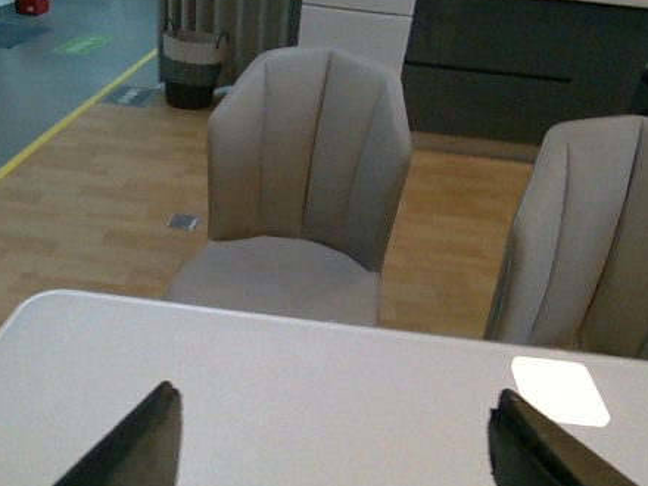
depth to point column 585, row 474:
78 mm
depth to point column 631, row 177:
1152 mm
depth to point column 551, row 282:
1153 mm
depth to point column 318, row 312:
1263 mm
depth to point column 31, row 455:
516 mm
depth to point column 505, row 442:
93 mm
